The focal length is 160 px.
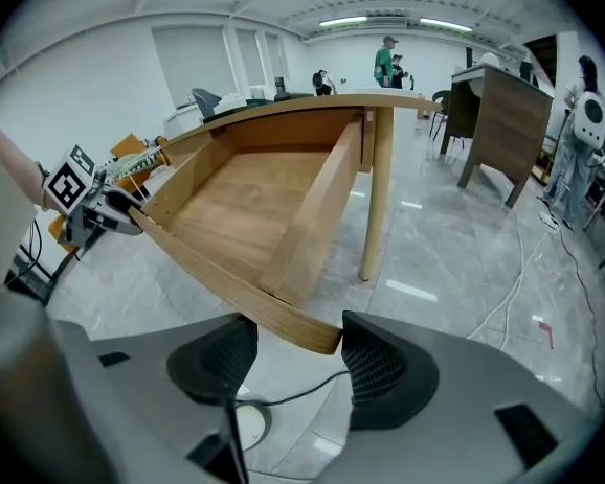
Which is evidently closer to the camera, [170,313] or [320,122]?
[320,122]

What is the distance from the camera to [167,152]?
437 mm

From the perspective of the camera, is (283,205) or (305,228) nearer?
(305,228)

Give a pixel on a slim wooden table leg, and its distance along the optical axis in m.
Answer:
(375,210), 0.313 m

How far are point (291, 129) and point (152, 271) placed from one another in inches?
33.35

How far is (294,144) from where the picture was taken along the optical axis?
0.302 metres

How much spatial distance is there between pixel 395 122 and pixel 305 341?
89.39 inches

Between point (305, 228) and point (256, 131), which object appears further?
point (256, 131)

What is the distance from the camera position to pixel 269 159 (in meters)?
0.297

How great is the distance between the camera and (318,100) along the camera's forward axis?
0.522ft

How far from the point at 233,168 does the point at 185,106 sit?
3175 millimetres

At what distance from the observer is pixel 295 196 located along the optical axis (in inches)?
7.42

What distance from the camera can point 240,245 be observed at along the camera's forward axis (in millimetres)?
167

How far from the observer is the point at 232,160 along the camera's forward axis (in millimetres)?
336

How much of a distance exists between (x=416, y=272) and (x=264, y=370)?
0.524 metres

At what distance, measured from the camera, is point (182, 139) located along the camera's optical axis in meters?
0.328

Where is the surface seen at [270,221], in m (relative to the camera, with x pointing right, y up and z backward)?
(-0.037, 0.024, -0.178)

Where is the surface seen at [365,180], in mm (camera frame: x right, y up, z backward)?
(382, 366, -861)
